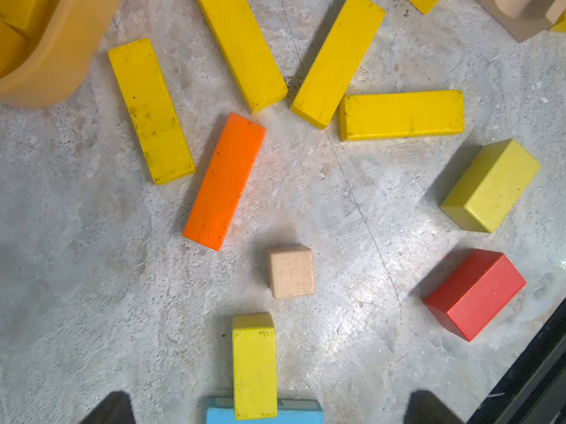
Moving your eyes upward from the bottom of the picture, which do you hit first: the yellow brick at (x=360, y=17) or the short yellow block at (x=253, y=328)? the short yellow block
Between the short yellow block at (x=253, y=328) and the yellow brick at (x=360, y=17), which has the larger pixel column number, counting from the image's left edge: the yellow brick at (x=360, y=17) or the short yellow block at (x=253, y=328)? the yellow brick
If the short yellow block at (x=253, y=328) stays put and the yellow brick at (x=360, y=17) is nudged so they touch, which way is the yellow brick at (x=360, y=17) nudged, left or right, as the camera sees it? left
